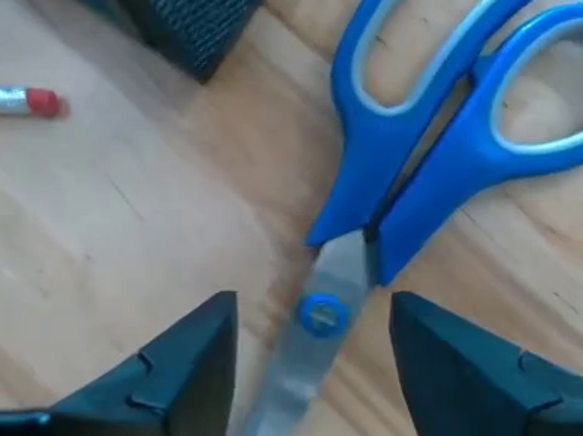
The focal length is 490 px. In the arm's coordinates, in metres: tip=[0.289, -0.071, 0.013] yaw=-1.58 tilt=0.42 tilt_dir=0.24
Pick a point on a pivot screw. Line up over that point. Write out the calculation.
Pivot screw: at (320, 314)
Where the gripper would land: (323, 302)
Error right in the picture ≈ 0.000 m
Error up in the picture ≈ -0.003 m
Picture right, in the arm's axes = (cos(yaw), sin(yaw)) = (cos(-1.58), sin(-1.58)) = (-0.009, -1.000)
Picture up, in the arm's axes = (-sin(yaw), cos(yaw)) = (1.000, -0.009)
Move = error right × picture right + error up × picture up = 0.000 × (-0.009, -1.000) + (-0.003) × (1.000, -0.009) = (-0.003, 0.000) m
New position = tip + move = (0.289, -0.071) + (-0.003, 0.000) = (0.286, -0.071) m
Distance to move = √((-0.003)² + 0.000²) = 0.003 m
Lined up before the move (within 0.02 m)? 0.003 < 0.02, so yes
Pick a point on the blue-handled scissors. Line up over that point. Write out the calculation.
Blue-handled scissors: at (473, 147)
Where the gripper would land: (323, 302)
Error right in the picture ≈ 0.038 m
Error up in the picture ≈ 0.039 m
Picture right, in the arm's axes = (cos(yaw), sin(yaw)) = (cos(-1.58), sin(-1.58)) = (-0.009, -1.000)
Picture up, in the arm's axes = (-sin(yaw), cos(yaw)) = (1.000, -0.009)
Move = error right × picture right + error up × picture up = 0.038 × (-0.009, -1.000) + 0.039 × (1.000, -0.009) = (0.039, -0.038) m
New position = tip + move = (0.289, -0.071) + (0.039, -0.038) = (0.328, -0.109) m
Distance to move = √(0.039² + (-0.038)²) = 0.054 m
Lined up before the move (within 0.02 m)? 0.054 ≥ 0.02, so no
